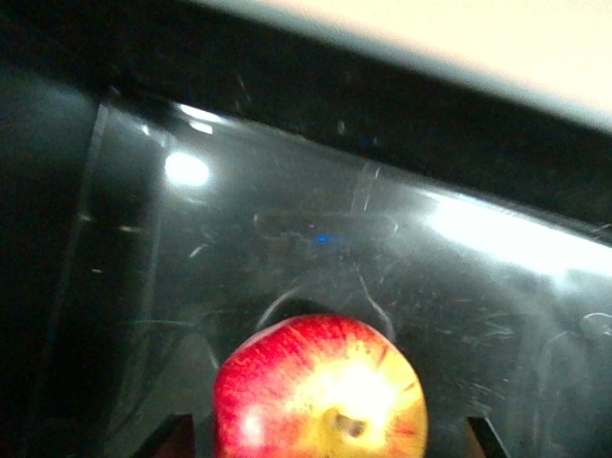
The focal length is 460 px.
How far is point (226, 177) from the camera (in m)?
0.191
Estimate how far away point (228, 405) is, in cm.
13.9
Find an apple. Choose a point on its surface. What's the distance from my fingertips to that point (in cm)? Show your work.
Where the fingertips would meet: at (328, 441), depth ≈ 16.4 cm
Apple: at (320, 410), depth ≈ 13.6 cm
Forward = object depth − fingertip depth = 13.6 − 16.4 = -2.8 cm
Right of the fingertips ≈ 0.0 cm
Down from the fingertips ≈ -2.0 cm
Distance = √(forward² + right² + down²) = √((-2.8)² + 0.0² + (-2.0)²) = 3.4 cm
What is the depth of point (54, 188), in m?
0.173
